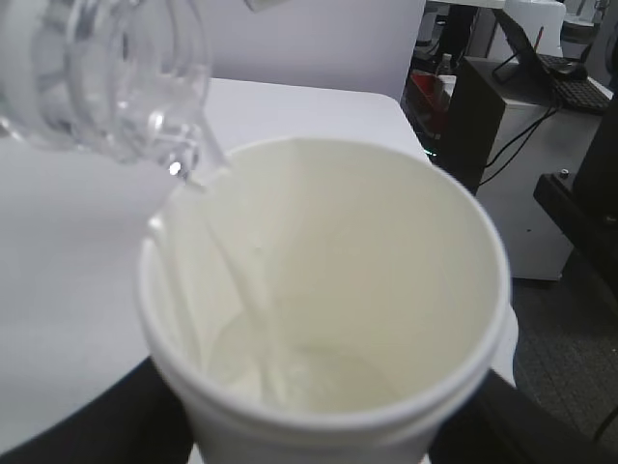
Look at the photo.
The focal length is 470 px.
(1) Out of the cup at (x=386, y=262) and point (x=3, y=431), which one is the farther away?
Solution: Point (x=3, y=431)
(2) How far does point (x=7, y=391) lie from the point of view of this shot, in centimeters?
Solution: 23.2 cm
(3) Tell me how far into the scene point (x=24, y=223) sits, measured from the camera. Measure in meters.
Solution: 0.337 m
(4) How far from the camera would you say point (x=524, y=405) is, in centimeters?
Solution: 8.4 cm
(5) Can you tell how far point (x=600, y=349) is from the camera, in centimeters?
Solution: 125.1 cm
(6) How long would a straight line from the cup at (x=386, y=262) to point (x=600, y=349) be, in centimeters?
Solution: 138.7 cm
